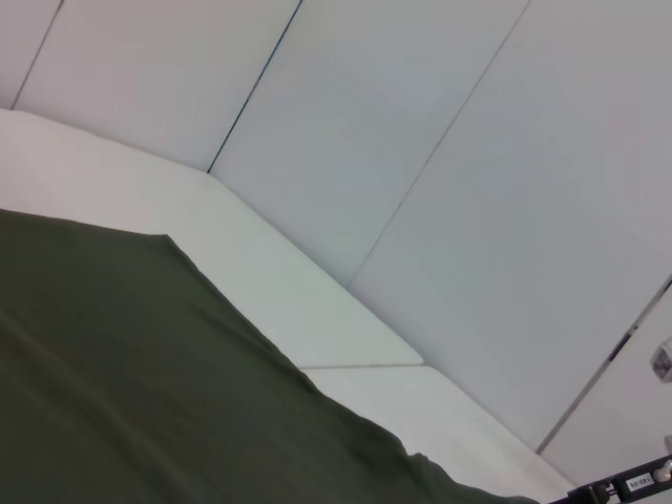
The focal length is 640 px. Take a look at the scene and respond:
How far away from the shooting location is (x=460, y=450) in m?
0.713

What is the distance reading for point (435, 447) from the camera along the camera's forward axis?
0.681m

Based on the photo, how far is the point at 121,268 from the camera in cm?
62.8

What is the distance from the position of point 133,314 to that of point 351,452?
22.5 cm

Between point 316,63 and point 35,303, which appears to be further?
point 316,63

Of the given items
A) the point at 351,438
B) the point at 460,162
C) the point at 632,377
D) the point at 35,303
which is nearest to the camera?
the point at 35,303

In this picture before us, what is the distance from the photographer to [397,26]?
1032 millimetres

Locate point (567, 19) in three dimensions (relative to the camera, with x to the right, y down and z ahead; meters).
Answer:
(0.327, -0.325, 0.886)

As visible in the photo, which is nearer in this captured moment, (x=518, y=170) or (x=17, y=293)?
(x=17, y=293)

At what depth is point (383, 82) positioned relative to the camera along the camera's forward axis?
1.039 metres

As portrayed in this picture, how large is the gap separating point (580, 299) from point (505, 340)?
11.4 centimetres

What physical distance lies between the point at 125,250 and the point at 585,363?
0.586 m

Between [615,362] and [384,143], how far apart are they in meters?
0.469

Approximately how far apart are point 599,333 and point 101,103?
2.589 feet

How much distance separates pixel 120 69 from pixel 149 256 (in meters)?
0.427

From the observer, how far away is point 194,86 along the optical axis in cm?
108.9

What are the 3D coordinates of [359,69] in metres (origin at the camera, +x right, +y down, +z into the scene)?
(0.051, -0.309, 1.065)

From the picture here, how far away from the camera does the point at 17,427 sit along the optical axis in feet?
1.221

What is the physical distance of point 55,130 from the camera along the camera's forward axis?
36.05 inches

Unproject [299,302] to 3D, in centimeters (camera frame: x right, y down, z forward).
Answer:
(-3.8, 6.2, 84.3)

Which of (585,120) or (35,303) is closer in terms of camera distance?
(35,303)

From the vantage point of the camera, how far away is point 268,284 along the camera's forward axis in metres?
0.841

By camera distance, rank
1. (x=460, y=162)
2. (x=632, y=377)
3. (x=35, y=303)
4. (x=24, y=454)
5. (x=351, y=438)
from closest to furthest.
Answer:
(x=24, y=454) < (x=35, y=303) < (x=351, y=438) < (x=632, y=377) < (x=460, y=162)
